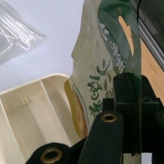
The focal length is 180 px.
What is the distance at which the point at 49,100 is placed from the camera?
0.275 meters

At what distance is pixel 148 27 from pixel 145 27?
3.3 centimetres

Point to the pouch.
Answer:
(108, 54)

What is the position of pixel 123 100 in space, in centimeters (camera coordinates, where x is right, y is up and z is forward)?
(1.8, -0.8, 7.8)

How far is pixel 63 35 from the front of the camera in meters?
0.335

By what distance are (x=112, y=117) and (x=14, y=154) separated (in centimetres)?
22.3

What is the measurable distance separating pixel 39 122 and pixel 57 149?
0.721ft

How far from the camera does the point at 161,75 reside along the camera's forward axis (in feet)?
1.212

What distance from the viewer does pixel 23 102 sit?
0.270 metres

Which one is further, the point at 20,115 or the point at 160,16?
the point at 160,16

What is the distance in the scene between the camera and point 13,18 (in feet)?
1.041

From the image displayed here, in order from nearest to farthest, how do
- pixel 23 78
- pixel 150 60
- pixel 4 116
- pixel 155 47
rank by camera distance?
pixel 4 116, pixel 23 78, pixel 150 60, pixel 155 47

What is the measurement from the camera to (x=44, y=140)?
265mm

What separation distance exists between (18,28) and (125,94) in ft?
0.913

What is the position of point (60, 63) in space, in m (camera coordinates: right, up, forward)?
(-0.034, 0.030, 0.315)

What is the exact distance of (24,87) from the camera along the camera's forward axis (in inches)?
9.53

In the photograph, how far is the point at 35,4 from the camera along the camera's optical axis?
1.134 feet

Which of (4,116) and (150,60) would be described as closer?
(4,116)
